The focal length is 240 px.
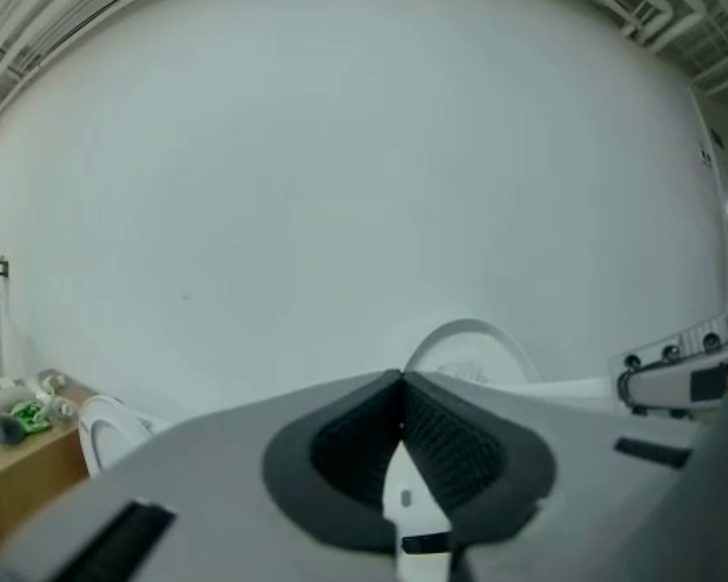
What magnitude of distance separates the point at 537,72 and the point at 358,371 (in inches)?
45.37

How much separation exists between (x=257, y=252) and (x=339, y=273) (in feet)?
0.702

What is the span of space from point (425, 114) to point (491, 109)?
0.714 feet

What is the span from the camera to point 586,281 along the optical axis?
556mm

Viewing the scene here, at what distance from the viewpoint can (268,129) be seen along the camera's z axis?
1.850ft

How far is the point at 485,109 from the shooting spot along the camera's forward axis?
1.743 feet

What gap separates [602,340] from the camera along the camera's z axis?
56.9 centimetres

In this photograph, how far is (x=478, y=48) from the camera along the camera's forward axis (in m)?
0.510

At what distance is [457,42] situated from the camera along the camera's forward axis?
51.2 centimetres

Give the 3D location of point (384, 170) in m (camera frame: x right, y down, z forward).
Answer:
(0.045, -0.302, 0.559)

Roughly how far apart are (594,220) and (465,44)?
751 mm

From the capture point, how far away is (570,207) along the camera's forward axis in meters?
0.541

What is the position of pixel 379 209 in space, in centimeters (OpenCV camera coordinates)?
(3.4, -20.0, 56.7)

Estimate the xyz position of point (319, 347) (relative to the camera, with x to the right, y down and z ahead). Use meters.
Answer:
(-0.108, 0.138, 0.600)

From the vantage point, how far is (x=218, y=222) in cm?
58.9

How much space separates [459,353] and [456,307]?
11.9cm

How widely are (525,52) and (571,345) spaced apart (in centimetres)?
106.7

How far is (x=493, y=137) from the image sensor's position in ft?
1.762
